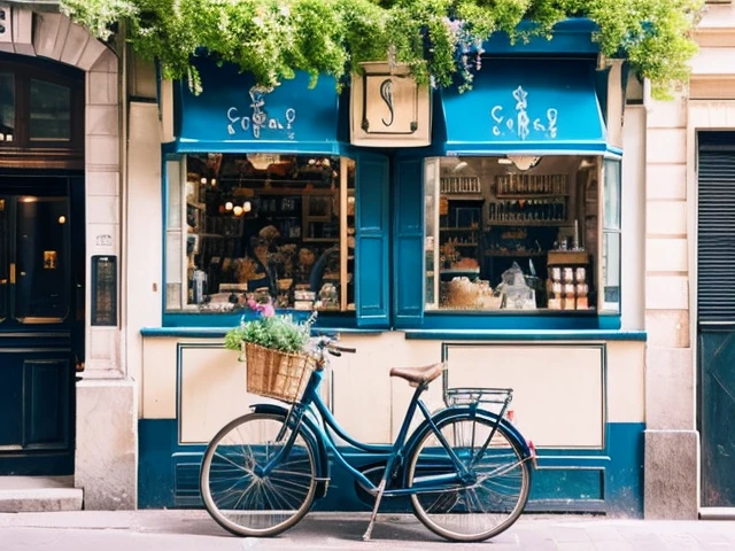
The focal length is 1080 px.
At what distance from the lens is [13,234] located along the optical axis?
9.41m

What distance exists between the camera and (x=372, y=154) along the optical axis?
8734 mm

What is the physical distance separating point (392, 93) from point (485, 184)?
1145 millimetres

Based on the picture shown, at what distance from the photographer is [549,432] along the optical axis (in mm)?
8625

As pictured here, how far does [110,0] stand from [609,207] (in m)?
4.16

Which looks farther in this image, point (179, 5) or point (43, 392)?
point (43, 392)

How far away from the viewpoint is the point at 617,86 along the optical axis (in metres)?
8.69

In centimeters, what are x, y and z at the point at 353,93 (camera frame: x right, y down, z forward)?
(-11, -143, 852)

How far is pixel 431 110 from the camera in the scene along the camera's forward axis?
8547mm

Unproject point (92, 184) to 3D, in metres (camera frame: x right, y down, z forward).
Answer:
(-2.19, -0.73, 8.60)

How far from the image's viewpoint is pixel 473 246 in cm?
905

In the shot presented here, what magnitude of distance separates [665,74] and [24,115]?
17.0 feet

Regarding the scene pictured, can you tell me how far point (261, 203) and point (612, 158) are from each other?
2.90 meters

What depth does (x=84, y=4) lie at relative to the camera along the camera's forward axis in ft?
25.0

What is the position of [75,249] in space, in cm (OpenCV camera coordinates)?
(-254, -22, 941)

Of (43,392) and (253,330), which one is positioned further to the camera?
(43,392)

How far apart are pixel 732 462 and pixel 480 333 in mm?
2400

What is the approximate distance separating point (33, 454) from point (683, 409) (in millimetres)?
5436

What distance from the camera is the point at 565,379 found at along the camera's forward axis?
861 cm

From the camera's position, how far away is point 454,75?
8.47 m
